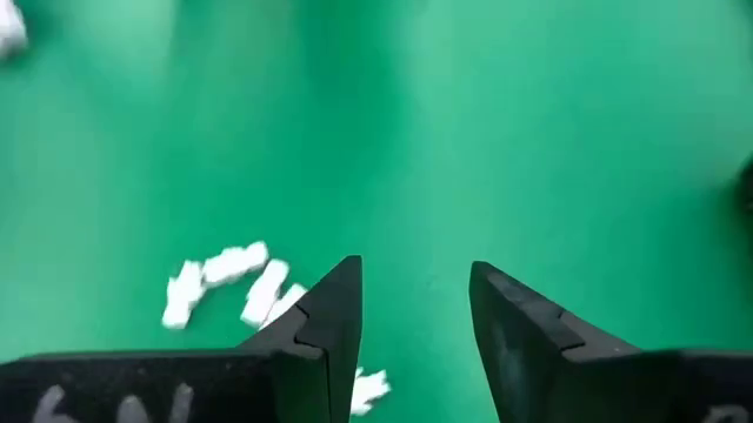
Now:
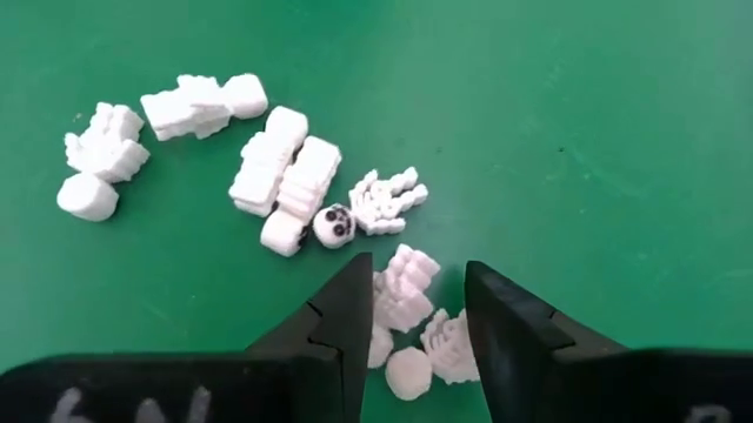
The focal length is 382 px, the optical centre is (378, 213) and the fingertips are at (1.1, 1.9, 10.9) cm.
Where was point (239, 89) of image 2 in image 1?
[253, 252]
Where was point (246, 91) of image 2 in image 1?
[257, 253]
